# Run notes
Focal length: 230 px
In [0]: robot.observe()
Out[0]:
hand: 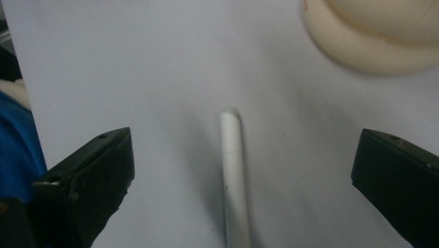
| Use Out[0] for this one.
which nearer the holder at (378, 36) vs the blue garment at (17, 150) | holder |
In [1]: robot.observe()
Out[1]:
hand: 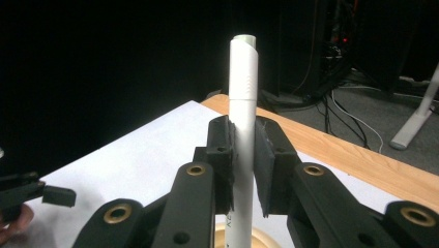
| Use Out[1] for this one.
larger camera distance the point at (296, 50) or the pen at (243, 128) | point at (296, 50) |
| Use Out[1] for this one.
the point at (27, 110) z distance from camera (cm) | 47.5 |
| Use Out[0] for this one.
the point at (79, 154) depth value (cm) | 6.9 |
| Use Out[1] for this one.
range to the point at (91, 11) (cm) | 50.4 |
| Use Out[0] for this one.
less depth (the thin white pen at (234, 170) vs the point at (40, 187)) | point at (40, 187) |
